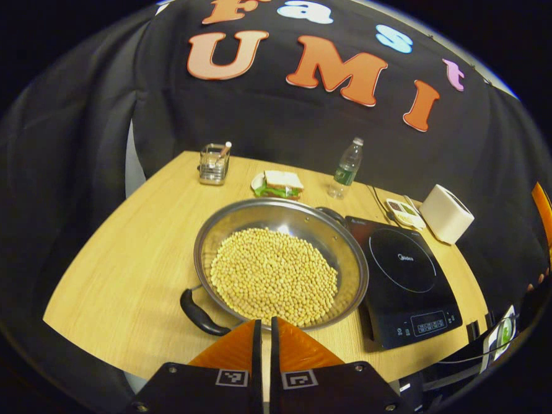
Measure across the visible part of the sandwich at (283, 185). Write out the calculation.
Physical size ≈ 9.7 cm
Edges: (263, 183), (303, 187)
Size in pixels = √((303 − 263)² + (187 − 183)²) = 40 px
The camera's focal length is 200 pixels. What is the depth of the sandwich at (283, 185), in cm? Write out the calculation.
Distance = focal length × physical size ÷ size in pixels = 200 × 9.7 ÷ 40 = 48.5 cm
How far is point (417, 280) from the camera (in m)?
0.266
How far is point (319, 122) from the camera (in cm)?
55.6
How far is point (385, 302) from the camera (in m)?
0.231
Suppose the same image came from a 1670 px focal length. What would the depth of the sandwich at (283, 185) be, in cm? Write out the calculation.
Distance = focal length × physical size ÷ size in pixels = 1670 × 9.7 ÷ 40 = 405.0 cm
